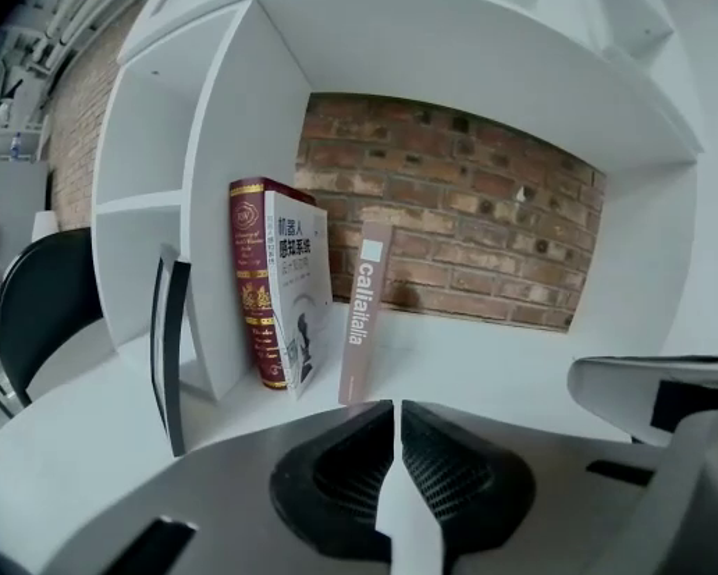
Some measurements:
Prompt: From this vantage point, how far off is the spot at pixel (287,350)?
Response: 25.5 cm

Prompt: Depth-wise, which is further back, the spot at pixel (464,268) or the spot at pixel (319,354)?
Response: The spot at pixel (464,268)

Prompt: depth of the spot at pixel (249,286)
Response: 24.7 cm

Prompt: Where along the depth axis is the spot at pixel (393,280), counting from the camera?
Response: 47.9 cm

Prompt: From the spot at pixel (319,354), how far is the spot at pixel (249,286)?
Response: 17.1 cm

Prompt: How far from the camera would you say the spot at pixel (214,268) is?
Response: 23.0 cm

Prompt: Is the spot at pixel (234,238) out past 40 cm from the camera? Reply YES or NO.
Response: NO

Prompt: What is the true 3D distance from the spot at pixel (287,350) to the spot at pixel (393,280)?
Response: 29.5 cm

